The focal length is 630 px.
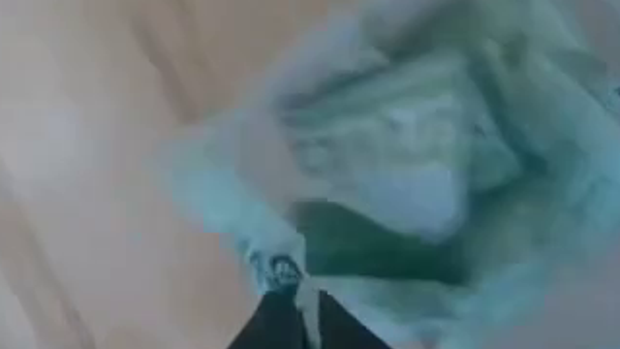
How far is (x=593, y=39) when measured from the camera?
0.15m

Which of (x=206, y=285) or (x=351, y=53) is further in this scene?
(x=206, y=285)

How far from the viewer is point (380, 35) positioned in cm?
15.6

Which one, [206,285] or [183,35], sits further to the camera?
[206,285]

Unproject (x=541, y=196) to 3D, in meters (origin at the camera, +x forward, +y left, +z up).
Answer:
(0.155, -0.054, -0.005)

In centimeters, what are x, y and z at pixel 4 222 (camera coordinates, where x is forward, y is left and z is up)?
(22.4, 11.4, -1.8)

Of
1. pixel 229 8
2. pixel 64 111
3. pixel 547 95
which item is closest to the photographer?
pixel 547 95

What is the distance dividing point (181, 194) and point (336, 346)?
12.7 centimetres

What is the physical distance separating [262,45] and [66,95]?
70 millimetres

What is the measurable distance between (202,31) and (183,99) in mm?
21

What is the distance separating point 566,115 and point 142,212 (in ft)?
0.42

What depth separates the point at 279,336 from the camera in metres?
0.08

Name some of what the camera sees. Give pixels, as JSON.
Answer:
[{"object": "pale green packet", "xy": [233, 194]}]

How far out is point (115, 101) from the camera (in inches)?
7.51

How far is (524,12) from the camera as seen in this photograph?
0.15m

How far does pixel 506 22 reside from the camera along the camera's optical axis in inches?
5.81

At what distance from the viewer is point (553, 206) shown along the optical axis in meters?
0.15

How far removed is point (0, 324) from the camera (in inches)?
9.69
